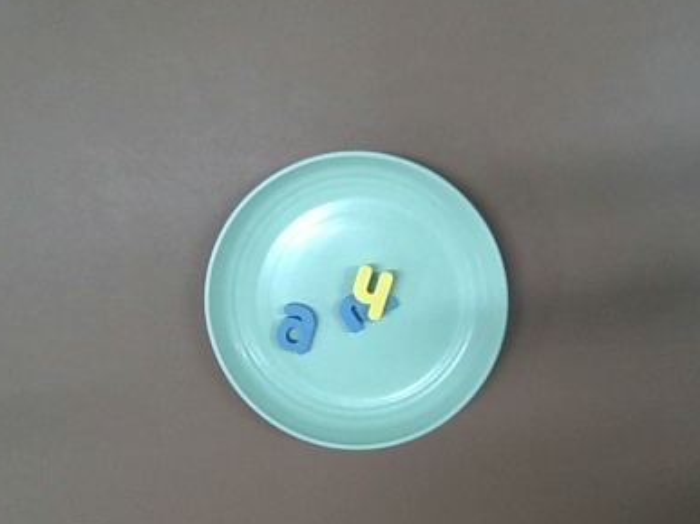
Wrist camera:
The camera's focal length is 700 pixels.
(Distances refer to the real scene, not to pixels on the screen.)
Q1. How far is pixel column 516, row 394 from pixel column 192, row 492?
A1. 24.7cm

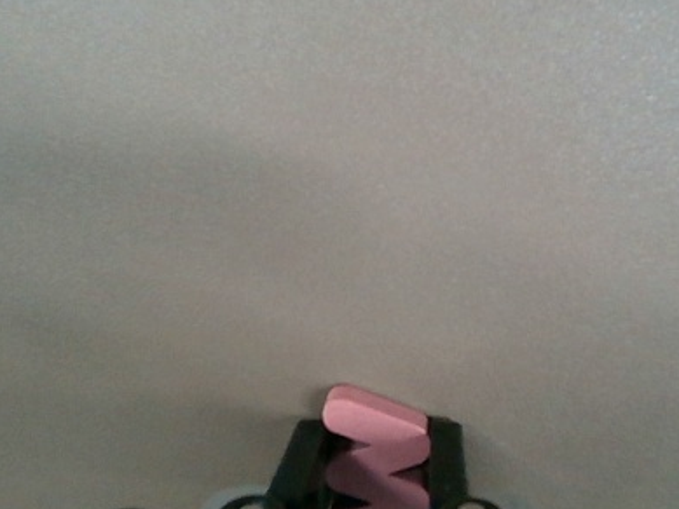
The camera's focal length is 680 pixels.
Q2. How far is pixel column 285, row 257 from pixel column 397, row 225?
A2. 2.6cm

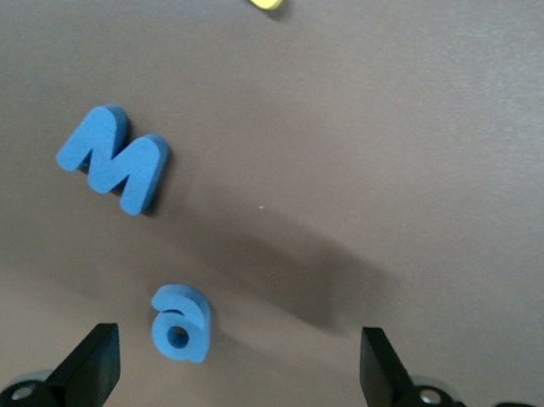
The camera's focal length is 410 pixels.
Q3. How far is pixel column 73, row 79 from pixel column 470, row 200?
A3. 15.2cm

